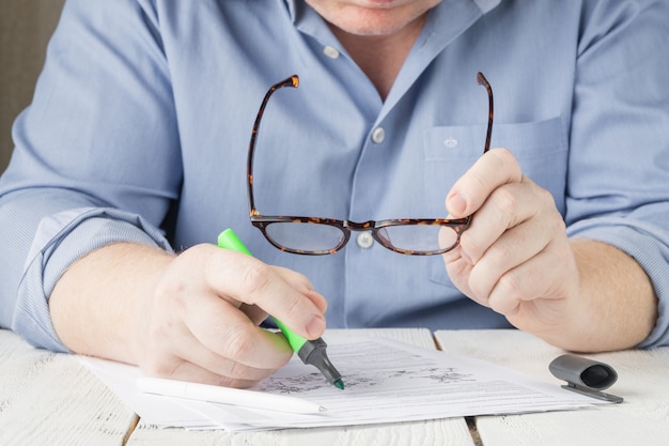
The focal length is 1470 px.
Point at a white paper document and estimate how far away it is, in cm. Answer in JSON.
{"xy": [364, 391], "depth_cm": 86.1}
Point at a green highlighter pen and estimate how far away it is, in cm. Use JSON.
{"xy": [293, 338], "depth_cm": 85.9}
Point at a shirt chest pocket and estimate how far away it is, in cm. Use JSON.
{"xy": [468, 148], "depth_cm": 117.8}
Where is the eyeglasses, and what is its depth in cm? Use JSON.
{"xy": [341, 229], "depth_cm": 91.8}
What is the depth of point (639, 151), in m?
1.15
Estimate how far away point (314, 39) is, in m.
1.18
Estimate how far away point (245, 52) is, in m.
1.18
